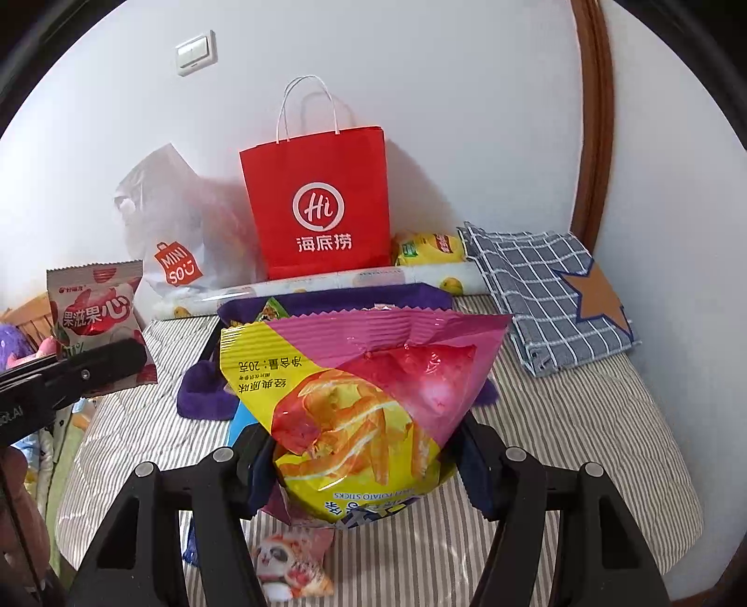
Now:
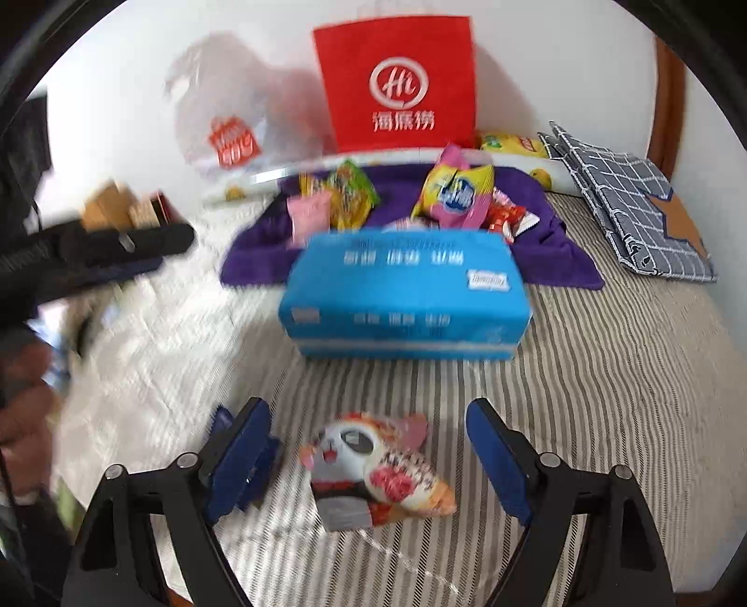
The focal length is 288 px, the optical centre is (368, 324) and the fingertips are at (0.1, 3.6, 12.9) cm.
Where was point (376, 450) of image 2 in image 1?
[289, 559]
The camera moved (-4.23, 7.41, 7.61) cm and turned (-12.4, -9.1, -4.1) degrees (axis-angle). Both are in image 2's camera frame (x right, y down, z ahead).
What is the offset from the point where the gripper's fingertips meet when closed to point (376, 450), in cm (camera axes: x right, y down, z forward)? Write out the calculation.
Match in image 1: (289, 559)
Lens distortion: too large to triangulate
Depth ≈ 10.8 cm
Right of the camera ≈ 0.3 cm
Down from the camera ≈ 5.0 cm
From the fingertips = (right, down, depth) - fingertips = (0.3, 5.0, 10.8) - (0.1, 3.6, 12.9) = (0.2, 1.4, -2.1) cm
Between the fingers? yes
